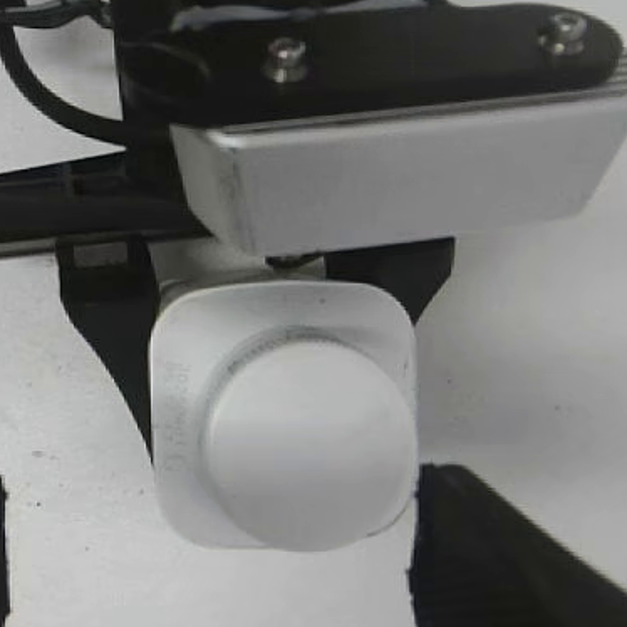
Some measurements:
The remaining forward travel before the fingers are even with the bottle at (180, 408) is 56 millimeters.
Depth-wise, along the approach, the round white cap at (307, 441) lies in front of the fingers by 33 millimeters.
